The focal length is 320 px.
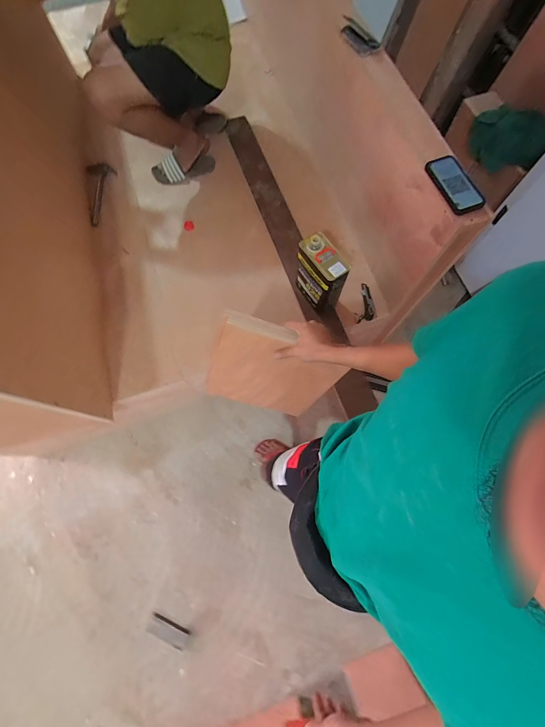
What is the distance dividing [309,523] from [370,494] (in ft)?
0.872

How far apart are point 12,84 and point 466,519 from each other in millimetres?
1926

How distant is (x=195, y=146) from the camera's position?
50.16 inches

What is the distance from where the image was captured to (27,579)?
131.3 cm

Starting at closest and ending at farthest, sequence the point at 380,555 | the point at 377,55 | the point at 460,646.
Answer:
1. the point at 460,646
2. the point at 380,555
3. the point at 377,55

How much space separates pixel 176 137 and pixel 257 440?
126.4cm

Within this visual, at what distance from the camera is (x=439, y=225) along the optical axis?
31.94 inches

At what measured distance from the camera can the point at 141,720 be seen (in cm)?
118.3

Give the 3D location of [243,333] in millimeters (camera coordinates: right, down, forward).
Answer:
(-63, -66, 701)

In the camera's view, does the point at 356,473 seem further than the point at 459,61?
No

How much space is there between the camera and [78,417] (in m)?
0.923

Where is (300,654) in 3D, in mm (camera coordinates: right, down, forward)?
(109, 1141, 1251)

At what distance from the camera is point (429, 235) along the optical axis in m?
0.857

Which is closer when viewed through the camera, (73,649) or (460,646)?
(460,646)

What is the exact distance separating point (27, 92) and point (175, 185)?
650mm

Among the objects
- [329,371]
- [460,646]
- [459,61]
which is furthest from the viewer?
[459,61]

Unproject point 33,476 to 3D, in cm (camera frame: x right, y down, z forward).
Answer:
(-108.6, 51.5, 144.8)

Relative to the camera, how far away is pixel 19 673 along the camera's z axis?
48.18 inches

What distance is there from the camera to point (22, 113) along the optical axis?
129.3cm

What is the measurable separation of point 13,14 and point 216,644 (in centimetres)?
242.8

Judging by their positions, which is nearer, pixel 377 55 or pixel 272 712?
pixel 377 55

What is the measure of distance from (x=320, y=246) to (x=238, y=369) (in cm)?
46.0

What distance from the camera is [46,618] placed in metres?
1.268
